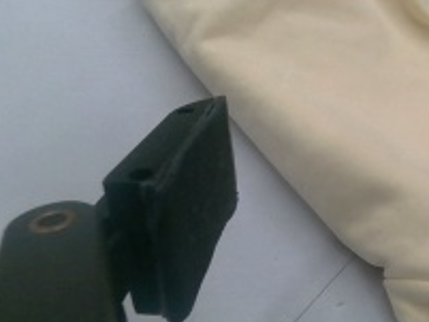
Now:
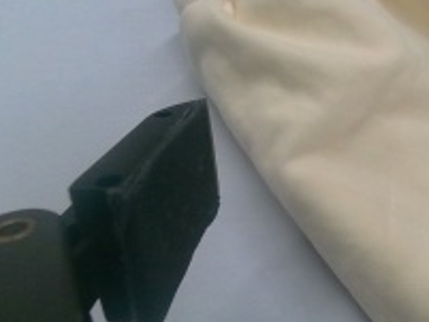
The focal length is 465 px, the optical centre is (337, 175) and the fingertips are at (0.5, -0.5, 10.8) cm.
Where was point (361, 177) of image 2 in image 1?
[262, 53]
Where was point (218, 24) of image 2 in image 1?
out of view
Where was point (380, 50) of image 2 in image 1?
out of view
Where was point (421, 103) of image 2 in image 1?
[317, 1]
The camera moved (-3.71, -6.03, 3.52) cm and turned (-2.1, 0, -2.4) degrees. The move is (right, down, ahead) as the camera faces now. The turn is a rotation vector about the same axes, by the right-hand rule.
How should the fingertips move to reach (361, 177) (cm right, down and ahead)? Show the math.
Match in image 1: (262, 53)
Lens distortion: small
Without the rotation = (262, 53) rotated by (2.1, 0, 2.4) degrees = (267, 32)
Parallax in y = 32 - 177 = -145 px
Pixels from centre = 32 - 175 = -143 px
Depth = (focal length * move down - pixels from centre * move ahead) / parallax = (465 * (-6.03) - (-143) * 3.52) / (-145) = (-2803.95 - (-503.36)) / (-145) = -2300.59 / (-145) = 15.9 cm
Right of the camera = (x - centre x) * depth / focal length = (361 - 337) * 15.9 / 465 = 0.8 cm
Down from the camera = (y - centre y) * depth / focal length = (177 - 175) * 15.9 / 465 = 0.1 cm
From the fingertips = (right, down, depth) - fingertips = (0.8, 0.1, 15.9) - (0.5, -0.5, 10.8) = (0.3, 0.6, 5.1) cm
Would closing now pinch that exact spot? no
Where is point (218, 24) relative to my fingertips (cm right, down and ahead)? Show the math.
Match in image 1: out of view, so can't triangulate
Depth by eye ≈ 16.5 cm
Right of the camera = (x - centre x) * depth / focal length = (218 - 337) * 16.5 / 465 = -4.2 cm
Down from the camera = (y - centre y) * depth / focal length = (24 - 175) * 16.5 / 465 = -5.4 cm
From the fingertips = (right, down, depth) - fingertips = (-4.2, -5.4, 16.5) - (0.5, -0.5, 10.8) = (-4.7, -4.9, 5.7) cm
Would closing now pinch that exact spot? no
